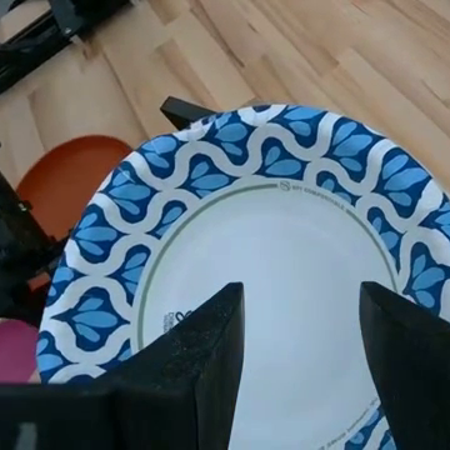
Left/right offset of the blue-and-white plate at pixel <271, 250> with respect to the end effector (centimeters)? Leave out the unit. Use signs: + is right. Answer: -0.9
How far must I push the gripper forward so the fingertips line up with the blue-and-white plate at pixel <271, 250> (centimeters)? Leave out the unit. Answer: 9.4
